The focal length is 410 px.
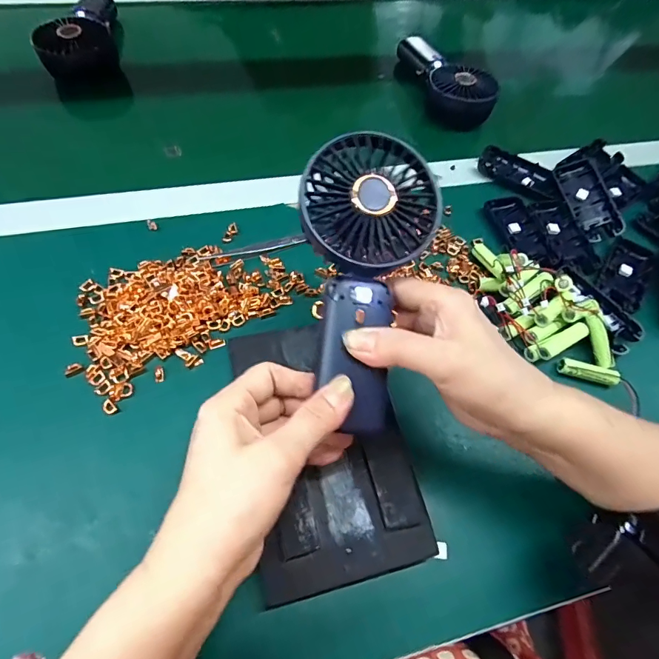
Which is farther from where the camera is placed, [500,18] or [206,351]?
[500,18]

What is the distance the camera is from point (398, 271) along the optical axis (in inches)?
15.81

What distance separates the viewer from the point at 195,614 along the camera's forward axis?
0.593ft

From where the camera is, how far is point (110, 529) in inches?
11.02

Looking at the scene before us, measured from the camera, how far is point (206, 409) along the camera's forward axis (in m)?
0.22

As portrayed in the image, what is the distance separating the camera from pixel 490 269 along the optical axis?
405 mm

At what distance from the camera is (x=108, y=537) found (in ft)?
0.91

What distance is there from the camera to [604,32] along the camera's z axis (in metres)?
1.27

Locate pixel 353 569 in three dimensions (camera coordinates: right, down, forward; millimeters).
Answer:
(15, 154, 266)

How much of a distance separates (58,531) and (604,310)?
1.610 feet

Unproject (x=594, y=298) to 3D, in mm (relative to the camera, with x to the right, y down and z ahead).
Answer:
(257, -30, 403)

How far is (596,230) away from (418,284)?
319 mm

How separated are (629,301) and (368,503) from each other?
332mm

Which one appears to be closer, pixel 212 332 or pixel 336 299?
pixel 336 299

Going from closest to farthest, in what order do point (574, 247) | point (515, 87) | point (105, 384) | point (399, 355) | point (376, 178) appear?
point (399, 355)
point (376, 178)
point (105, 384)
point (574, 247)
point (515, 87)

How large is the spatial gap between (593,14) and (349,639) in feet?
5.35

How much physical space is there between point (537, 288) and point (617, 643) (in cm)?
73.3

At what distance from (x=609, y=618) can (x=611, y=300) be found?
66.1 cm

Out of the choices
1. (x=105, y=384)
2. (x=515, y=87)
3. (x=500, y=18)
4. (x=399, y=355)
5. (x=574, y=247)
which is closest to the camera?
(x=399, y=355)

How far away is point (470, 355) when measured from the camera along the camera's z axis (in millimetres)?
227

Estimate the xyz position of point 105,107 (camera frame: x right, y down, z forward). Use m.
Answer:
(-0.308, -0.305, 0.571)

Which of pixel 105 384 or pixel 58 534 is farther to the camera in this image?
pixel 105 384

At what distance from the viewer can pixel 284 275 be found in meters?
0.39
